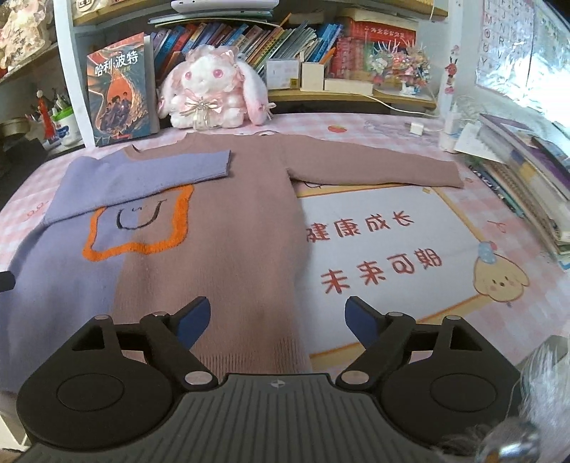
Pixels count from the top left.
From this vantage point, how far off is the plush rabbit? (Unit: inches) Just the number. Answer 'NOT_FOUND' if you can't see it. 17.5
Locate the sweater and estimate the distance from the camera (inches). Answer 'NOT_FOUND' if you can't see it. (221, 249), 9.7 inches
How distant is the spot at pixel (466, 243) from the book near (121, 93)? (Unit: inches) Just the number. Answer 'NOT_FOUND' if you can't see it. 25.6
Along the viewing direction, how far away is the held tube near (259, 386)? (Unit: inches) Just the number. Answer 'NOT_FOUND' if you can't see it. NOT_FOUND
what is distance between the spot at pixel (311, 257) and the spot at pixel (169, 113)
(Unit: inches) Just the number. 18.0
